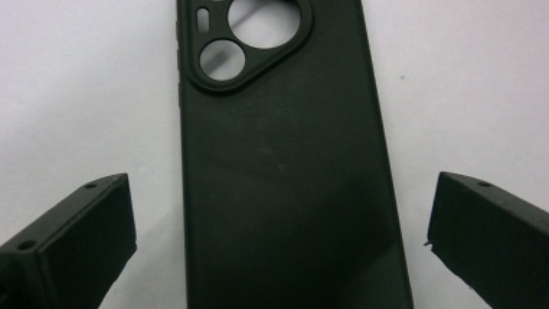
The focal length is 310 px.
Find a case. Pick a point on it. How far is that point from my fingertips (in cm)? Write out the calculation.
Where the fingertips would meet: at (283, 182), depth ≈ 11.4 cm
Case: at (290, 198), depth ≈ 11.7 cm
Forward = object depth - fingertip depth = 11.7 - 11.4 = 0.3 cm
Right of the fingertips ≈ 0.3 cm
Down from the fingertips ≈ 0.6 cm
Straight-line distance = sqrt(forward^2 + right^2 + down^2) = sqrt(0.3^2 + 0.3^2 + 0.6^2) = 0.7 cm
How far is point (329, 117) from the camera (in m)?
0.124
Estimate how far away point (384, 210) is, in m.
0.116
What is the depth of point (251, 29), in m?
0.140
